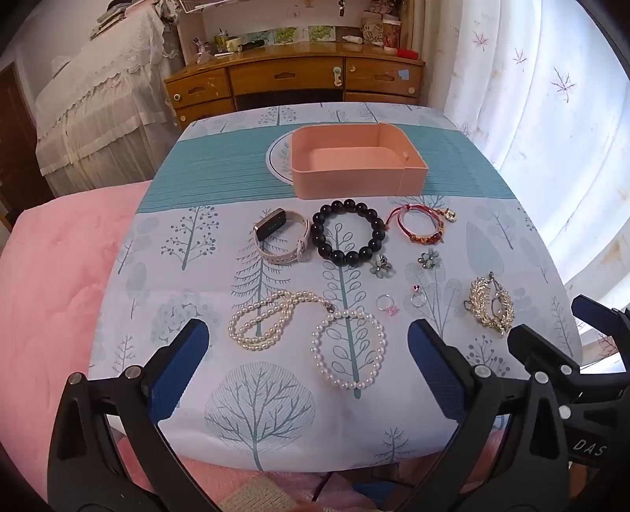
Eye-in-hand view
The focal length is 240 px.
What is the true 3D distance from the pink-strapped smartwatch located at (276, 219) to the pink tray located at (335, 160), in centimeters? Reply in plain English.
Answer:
Straight-line distance, the pink-strapped smartwatch located at (276, 219) to the pink tray located at (335, 160): 16 centimeters.
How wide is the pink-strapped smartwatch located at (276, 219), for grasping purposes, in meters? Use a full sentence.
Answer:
The true width of the pink-strapped smartwatch located at (276, 219) is 0.06 meters.
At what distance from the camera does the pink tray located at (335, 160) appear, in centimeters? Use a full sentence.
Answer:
The pink tray located at (335, 160) has a depth from the camera of 37 centimeters.
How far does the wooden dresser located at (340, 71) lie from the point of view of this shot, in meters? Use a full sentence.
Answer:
The z-distance from the camera to the wooden dresser located at (340, 71) is 0.80 meters.
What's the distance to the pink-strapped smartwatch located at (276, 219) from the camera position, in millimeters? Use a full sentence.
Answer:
The z-distance from the camera to the pink-strapped smartwatch located at (276, 219) is 278 millimeters.
